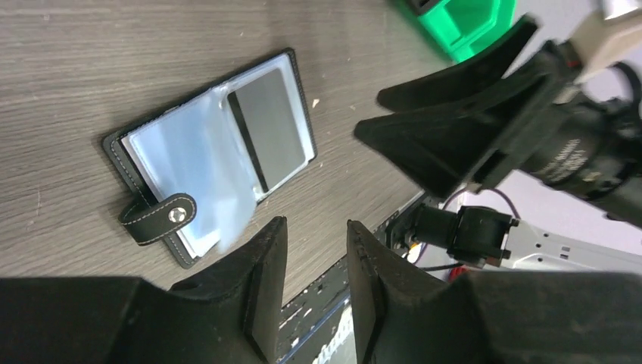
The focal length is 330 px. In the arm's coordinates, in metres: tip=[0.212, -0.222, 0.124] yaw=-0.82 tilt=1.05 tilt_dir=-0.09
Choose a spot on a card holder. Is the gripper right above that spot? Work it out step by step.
Card holder: at (208, 155)
Going straight down, the gripper lands at: (189, 186)
Error right in the picture ≈ 0.018 m
Error up in the picture ≈ 0.018 m
Picture right, in the arm's axes = (cos(yaw), sin(yaw)) = (cos(-0.82), sin(-0.82)) = (0.682, -0.731)
Picture up, in the arm's axes = (-sin(yaw), cos(yaw)) = (0.731, 0.682)
Move = error right × picture right + error up × picture up = 0.018 × (0.682, -0.731) + 0.018 × (0.731, 0.682) = (0.025, -0.001) m
Target = tip + move = (0.212, -0.222) + (0.025, -0.001) = (0.237, -0.223) m
Length of the move = √(0.025² + (-0.001)²) = 0.025 m
Lined up (within 0.02 m)? 0.025 ≥ 0.02, so no
